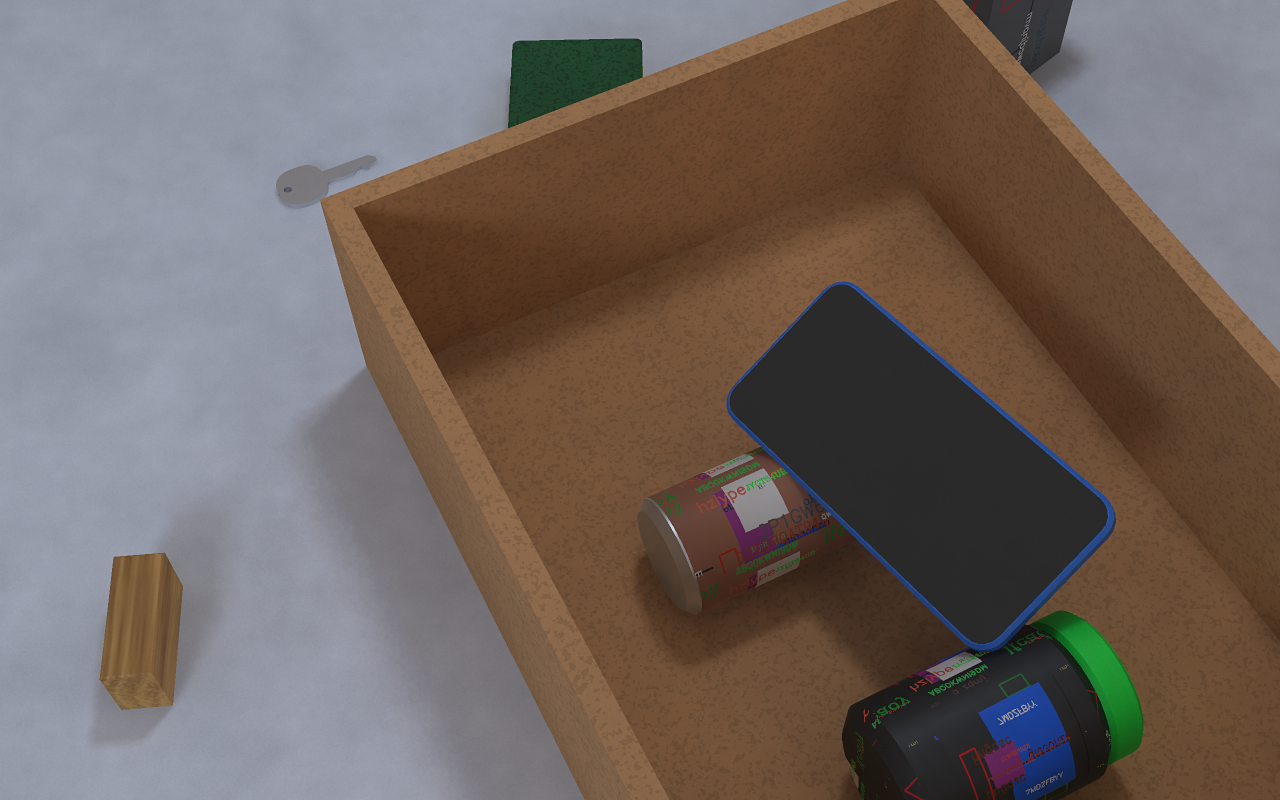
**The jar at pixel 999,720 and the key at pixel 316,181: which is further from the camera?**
The key

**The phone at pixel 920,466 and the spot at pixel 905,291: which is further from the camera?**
The spot at pixel 905,291

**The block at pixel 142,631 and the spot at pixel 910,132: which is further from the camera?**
The spot at pixel 910,132

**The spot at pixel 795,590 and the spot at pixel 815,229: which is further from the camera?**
The spot at pixel 815,229

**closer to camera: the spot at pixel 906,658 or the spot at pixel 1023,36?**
The spot at pixel 906,658

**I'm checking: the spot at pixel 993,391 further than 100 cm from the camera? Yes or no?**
No

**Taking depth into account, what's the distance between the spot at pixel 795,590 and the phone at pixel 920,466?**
9.0 cm

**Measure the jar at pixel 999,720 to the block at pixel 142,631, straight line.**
34.3 cm

